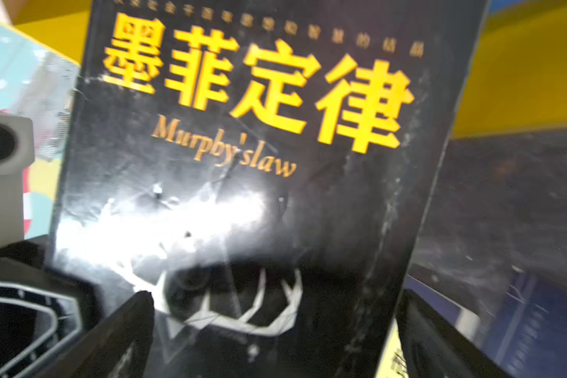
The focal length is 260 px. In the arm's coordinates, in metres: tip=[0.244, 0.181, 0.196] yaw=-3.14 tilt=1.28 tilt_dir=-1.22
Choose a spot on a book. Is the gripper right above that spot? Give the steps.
Book: pixel (274, 61)
Where the gripper would land: (272, 309)
Gap right in the image ≈ 0.040 m
Gap up in the image ≈ 0.064 m
Image right, in the arm's axes = (cos(yaw), sin(yaw)) = (cos(-3.14), sin(-3.14)) = (-1.000, -0.002)
Image up, in the arm's axes = (-sin(yaw), cos(yaw)) = (0.002, -1.000)
Move = gap right * image right + gap up * image up = 0.040 * (-1.000, -0.002) + 0.064 * (0.002, -1.000) = (-0.040, -0.064) m
Goal = tip + move = (0.244, 0.181) + (-0.040, -0.064) = (0.204, 0.117) m
Distance to move = sqrt((-0.040)^2 + (-0.064)^2) = 0.075 m
Lined up (within 0.02 m)? 0.075 >= 0.02, so no
